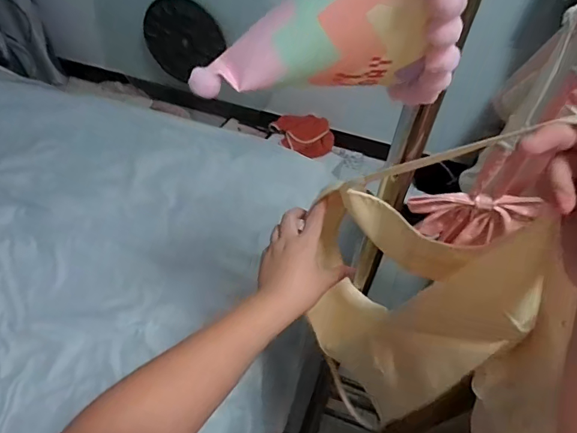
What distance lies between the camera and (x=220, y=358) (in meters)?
0.389

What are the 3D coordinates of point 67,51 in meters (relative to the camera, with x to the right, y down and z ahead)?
(-0.863, -0.645, 1.775)

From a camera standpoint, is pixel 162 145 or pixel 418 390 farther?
pixel 162 145

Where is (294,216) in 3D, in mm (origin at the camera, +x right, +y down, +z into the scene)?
(6, 0, 515)

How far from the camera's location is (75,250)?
1.045 metres

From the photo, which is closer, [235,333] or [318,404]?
[235,333]

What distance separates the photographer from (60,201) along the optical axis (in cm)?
110.5

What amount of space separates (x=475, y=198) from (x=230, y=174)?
0.830 meters

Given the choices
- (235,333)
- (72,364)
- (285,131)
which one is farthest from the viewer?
(285,131)

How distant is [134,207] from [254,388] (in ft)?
1.699

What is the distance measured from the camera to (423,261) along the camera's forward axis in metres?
0.476

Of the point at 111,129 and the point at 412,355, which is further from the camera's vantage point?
the point at 111,129

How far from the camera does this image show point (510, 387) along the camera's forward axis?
43.9 cm

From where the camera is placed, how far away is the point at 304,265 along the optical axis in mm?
473

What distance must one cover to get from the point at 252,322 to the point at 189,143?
845mm

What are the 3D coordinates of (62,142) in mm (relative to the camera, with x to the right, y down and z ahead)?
(-599, -196, 1204)

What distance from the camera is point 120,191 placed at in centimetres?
112.1

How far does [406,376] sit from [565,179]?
33.7 cm

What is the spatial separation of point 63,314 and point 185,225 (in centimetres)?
32.9

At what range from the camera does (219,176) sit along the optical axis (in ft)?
3.863

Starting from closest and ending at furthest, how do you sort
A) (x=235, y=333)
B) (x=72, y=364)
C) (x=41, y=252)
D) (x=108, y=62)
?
1. (x=235, y=333)
2. (x=72, y=364)
3. (x=41, y=252)
4. (x=108, y=62)

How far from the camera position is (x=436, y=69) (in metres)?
0.297

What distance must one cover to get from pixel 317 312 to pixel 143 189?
0.666m
